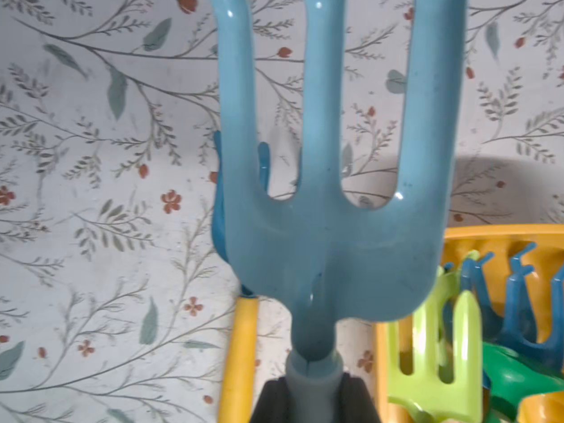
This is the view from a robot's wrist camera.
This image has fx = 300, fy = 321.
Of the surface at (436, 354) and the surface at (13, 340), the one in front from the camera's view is the surface at (436, 354).
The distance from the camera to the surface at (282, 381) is 89 millimetres.
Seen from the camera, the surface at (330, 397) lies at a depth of 84 millimetres.
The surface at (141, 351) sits 241 millimetres from the camera.
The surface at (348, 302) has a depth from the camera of 88 millimetres.
